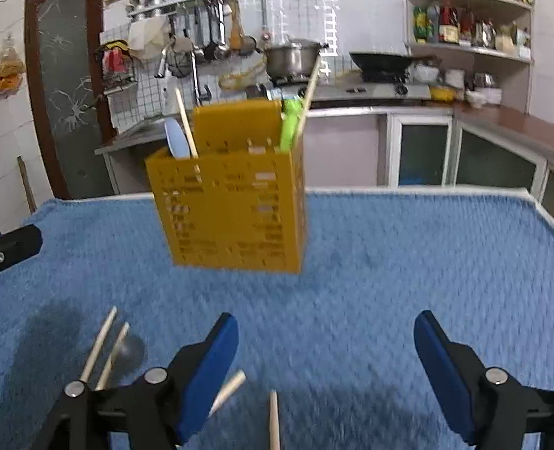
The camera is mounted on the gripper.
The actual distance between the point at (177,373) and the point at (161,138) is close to 48 in.
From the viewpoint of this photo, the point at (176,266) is 14 in away.
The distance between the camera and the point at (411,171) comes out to 50 in.
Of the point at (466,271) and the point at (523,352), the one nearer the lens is the point at (523,352).
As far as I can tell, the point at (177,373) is 3 in from the camera.
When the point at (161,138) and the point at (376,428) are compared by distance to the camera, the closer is the point at (376,428).
